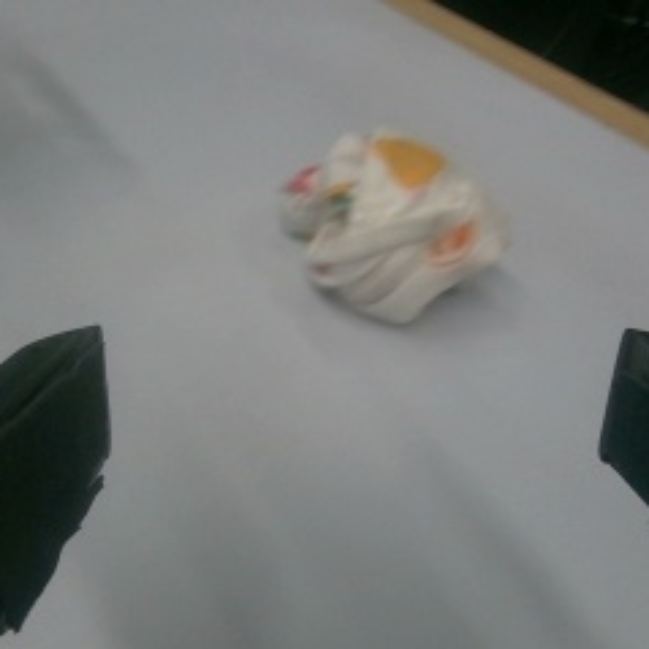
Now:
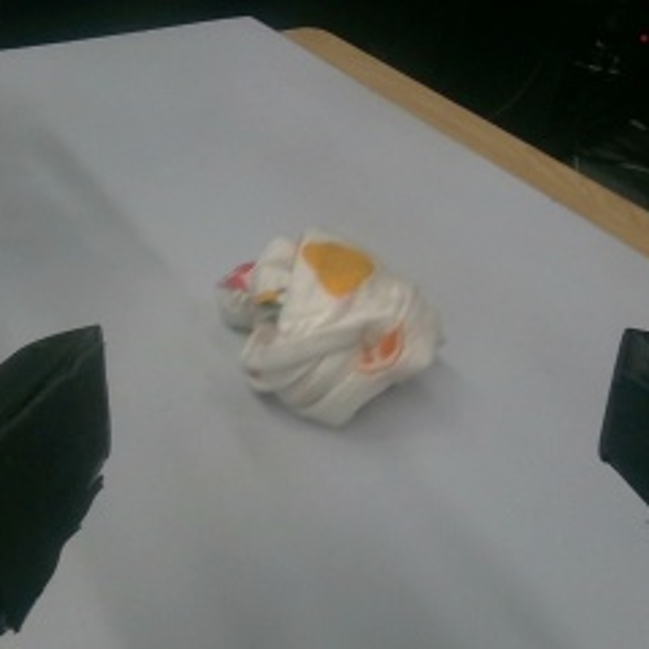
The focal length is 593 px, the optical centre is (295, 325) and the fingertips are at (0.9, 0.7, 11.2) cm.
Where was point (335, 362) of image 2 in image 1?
[406, 254]
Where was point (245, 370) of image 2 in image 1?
[311, 267]
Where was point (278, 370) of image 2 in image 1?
[349, 262]
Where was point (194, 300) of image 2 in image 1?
[251, 209]
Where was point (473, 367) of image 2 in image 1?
[537, 275]
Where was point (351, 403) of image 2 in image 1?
[419, 298]
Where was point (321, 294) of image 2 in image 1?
[394, 186]
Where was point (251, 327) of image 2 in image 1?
[313, 230]
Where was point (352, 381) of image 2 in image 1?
[422, 275]
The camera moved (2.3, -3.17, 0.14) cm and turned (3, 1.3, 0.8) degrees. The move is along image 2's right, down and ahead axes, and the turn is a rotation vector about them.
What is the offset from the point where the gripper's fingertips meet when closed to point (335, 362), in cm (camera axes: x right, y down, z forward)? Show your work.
In image 1: (406, 254)
Lens distortion: small
Corrected for the turn = (406, 254) rotated by (-3, -1.3, -0.8) degrees = (391, 284)
Parallax in y = 284 - 362 = -78 px
Pixels from centre = 284 - 325 = -41 px
Depth = (focal length × move down - pixels from centre × move ahead) / parallax = (593 × (-3.17) - (-41) × 0.14) / (-78) = (-1879.81 - (-5.74)) / (-78) = -1874.07 / (-78) = 24.0 cm
Right of the camera = (x - centre x) × depth / focal length = (335 - 295) × 24.0 / 593 = 1.6 cm
Down from the camera = (y - centre y) × depth / focal length = (362 - 325) × 24.0 / 593 = 1.5 cm
From the fingertips = (right, down, depth) - fingertips = (1.6, 1.5, 24.0) - (0.9, 0.7, 11.2) = (0.7, 0.8, 12.8) cm
Would closing now pinch that exact spot? no
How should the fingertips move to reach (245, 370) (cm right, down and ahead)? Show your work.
In image 1: (311, 267)
Lens distortion: small
Corrected for the turn = (311, 267) rotated by (-3, -1.3, -0.8) degrees = (297, 298)
Parallax in y = 298 - 370 = -72 px
Pixels from centre = 298 - 325 = -27 px
Depth = (focal length × move down - pixels from centre × move ahead) / parallax = (593 × (-3.17) - (-27) × 0.14) / (-72) = (-1879.81 - (-3.78)) / (-72) = -1876.03 / (-72) = 26.1 cm
Right of the camera = (x - centre x) × depth / focal length = (245 - 295) × 26.1 / 593 = -2.2 cm
Down from the camera = (y - centre y) × depth / focal length = (370 - 325) × 26.1 / 593 = 2.0 cm
From the fingertips = (right, down, depth) - fingertips = (-2.2, 2.0, 26.1) - (0.9, 0.7, 11.2) = (-3.1, 1.3, 14.9) cm
Would closing now pinch that exact spot? no
